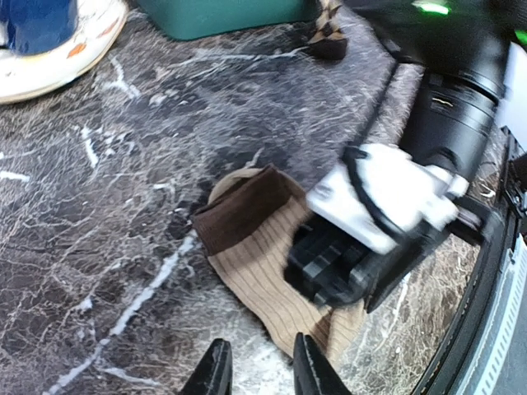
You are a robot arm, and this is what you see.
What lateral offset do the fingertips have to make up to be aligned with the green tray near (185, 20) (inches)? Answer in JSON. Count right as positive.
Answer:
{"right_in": -2.9}
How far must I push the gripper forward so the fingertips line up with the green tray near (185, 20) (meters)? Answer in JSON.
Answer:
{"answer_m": 0.219}
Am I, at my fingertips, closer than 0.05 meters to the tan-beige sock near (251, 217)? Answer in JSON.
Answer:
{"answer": false}
